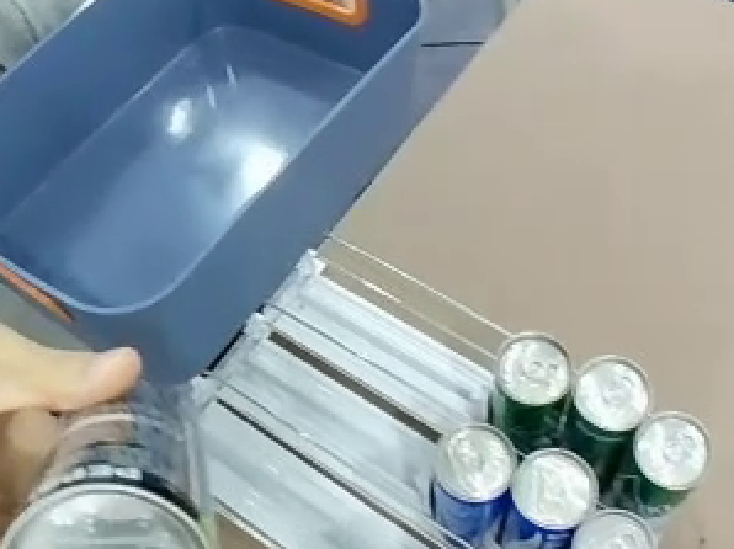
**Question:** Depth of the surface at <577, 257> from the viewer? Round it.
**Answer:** 30 in

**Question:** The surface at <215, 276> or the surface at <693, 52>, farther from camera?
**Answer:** the surface at <693, 52>

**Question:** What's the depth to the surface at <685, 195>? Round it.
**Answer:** 31 in

